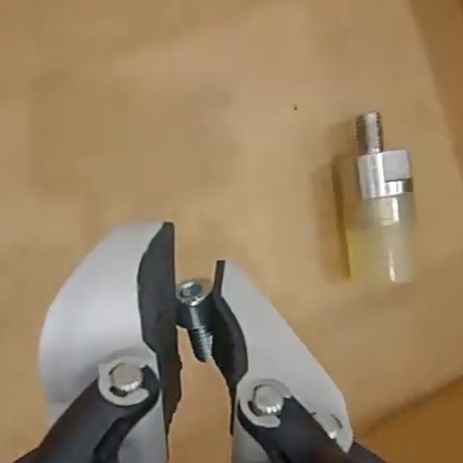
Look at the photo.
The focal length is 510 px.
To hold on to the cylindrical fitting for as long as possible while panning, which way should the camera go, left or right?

right

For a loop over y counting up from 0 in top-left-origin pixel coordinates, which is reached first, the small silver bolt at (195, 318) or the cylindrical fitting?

the cylindrical fitting

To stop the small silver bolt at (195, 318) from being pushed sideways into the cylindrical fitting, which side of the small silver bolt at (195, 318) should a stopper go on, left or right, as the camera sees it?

right

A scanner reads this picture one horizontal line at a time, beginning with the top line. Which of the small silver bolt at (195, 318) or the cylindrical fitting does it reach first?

the cylindrical fitting

